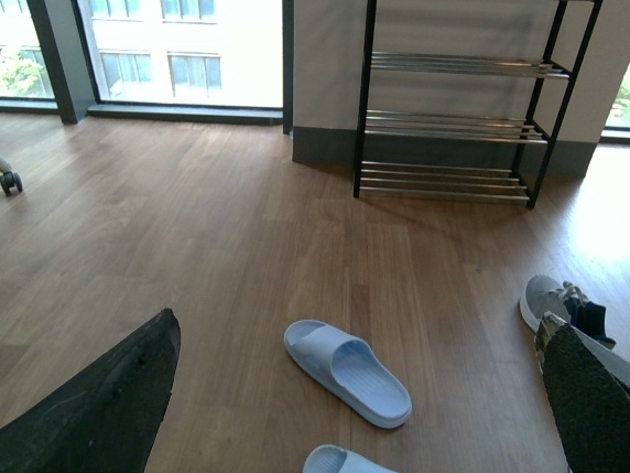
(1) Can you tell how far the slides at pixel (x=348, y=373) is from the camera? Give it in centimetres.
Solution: Roughly 65.8 centimetres.
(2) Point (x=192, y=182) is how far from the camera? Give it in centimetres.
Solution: Approximately 127.1 centimetres.
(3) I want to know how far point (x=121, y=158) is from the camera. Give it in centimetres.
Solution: Point (x=121, y=158) sits about 142.9 centimetres away.
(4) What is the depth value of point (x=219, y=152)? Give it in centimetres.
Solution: Looks like 144.9 centimetres.
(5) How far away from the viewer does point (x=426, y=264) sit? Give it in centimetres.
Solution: It's 92.6 centimetres away.
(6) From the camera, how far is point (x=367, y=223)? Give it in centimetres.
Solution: Roughly 106.4 centimetres.
